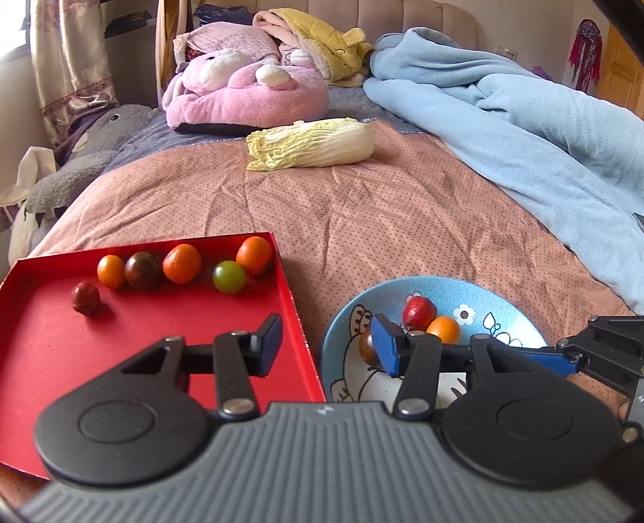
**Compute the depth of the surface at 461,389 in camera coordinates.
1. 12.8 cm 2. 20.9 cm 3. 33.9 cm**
2

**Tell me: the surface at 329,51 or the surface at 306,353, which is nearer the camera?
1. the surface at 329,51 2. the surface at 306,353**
2

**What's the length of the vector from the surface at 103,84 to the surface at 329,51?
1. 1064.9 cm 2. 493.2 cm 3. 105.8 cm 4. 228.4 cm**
3

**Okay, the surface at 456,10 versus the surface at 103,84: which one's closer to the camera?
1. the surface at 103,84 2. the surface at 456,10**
1

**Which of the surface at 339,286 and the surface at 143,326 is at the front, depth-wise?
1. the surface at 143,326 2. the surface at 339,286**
1

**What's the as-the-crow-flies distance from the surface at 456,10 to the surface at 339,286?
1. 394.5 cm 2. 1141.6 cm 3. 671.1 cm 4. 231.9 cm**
4

